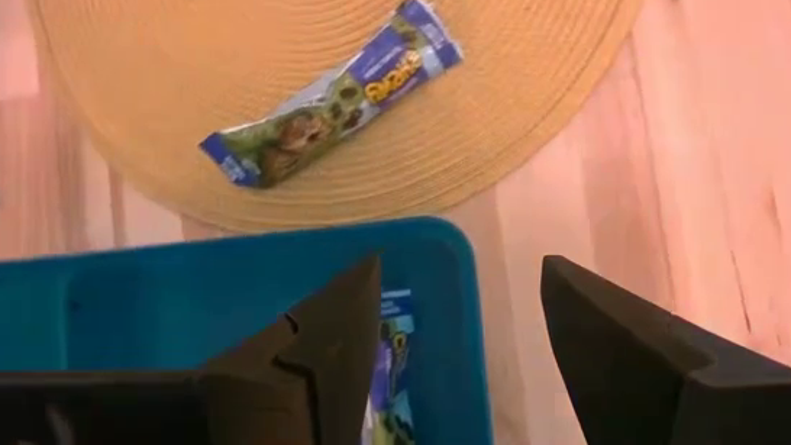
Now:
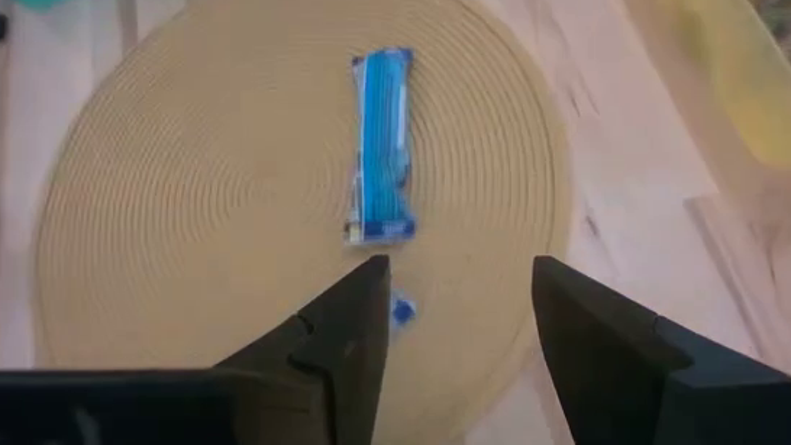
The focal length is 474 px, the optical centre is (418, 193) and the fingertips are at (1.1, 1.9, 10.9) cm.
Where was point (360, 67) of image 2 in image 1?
out of view
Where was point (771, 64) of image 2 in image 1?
out of view
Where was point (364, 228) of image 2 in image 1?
out of view
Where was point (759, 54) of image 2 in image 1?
out of view
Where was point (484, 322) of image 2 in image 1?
[534, 76]
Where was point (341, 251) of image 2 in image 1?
out of view
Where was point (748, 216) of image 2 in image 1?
out of view
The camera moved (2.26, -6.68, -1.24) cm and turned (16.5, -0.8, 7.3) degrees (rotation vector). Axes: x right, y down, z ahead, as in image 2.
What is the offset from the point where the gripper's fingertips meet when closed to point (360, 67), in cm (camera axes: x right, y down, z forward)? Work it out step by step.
Same point in image 1: out of view, so can't triangulate
Depth: about 31.1 cm
Right of the camera = (x - centre x) * depth / focal length = (360 - 418) * 31.1 / 474 = -3.8 cm
Down from the camera = (y - centre y) * depth / focal length = (67 - 193) * 31.1 / 474 = -8.3 cm
From the fingertips = (right, down, depth) - fingertips = (-3.8, -8.3, 31.1) - (1.1, 1.9, 10.9) = (-4.9, -10.2, 20.2) cm
Between the fingers? no
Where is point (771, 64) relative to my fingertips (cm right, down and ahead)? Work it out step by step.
Same point in image 1: out of view, so can't triangulate
Depth: about 22.9 cm
Right of the camera: about 17.3 cm
Down from the camera: about -6.3 cm
From the fingertips = (right, down, depth) - fingertips = (17.3, -6.3, 22.9) - (1.1, 1.9, 10.9) = (16.2, -8.2, 12.0) cm
Between the fingers? no
